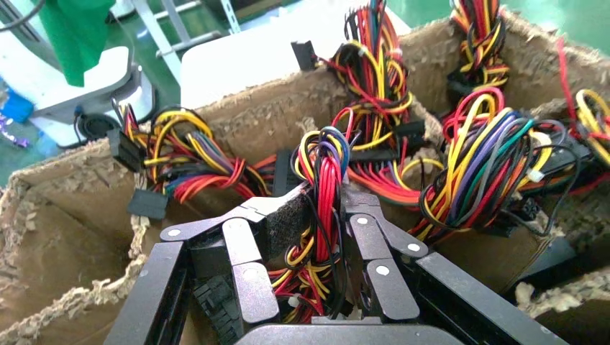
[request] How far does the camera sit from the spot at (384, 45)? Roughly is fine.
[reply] Roughly 21 centimetres
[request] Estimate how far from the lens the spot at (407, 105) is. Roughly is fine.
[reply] Roughly 21 centimetres
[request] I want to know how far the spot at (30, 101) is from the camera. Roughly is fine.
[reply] Roughly 146 centimetres
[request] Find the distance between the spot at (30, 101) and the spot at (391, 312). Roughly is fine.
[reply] Roughly 195 centimetres
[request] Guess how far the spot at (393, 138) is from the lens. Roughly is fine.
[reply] Roughly 21 centimetres
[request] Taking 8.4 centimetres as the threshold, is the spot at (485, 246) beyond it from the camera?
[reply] Yes
